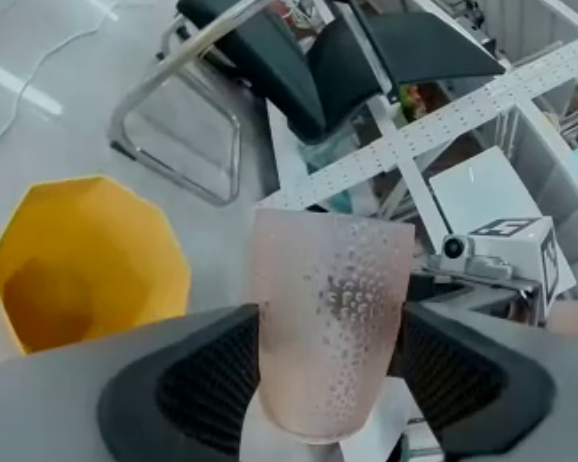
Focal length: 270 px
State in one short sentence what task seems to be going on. The gripper seems to be picking up or moving a translucent cup, possibly toward the yellow container.
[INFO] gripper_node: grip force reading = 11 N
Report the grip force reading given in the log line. 11 N
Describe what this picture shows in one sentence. A gripper with dark ridged pads holds a translucent pinkish cup with droplets on it, above a pale floor with a yellow container, a black chair with a metal frame and white perforated metal beams.
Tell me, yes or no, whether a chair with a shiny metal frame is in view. Yes, a black chair with a shiny metal frame is near the top.
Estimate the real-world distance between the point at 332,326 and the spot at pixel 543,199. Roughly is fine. 1145 mm
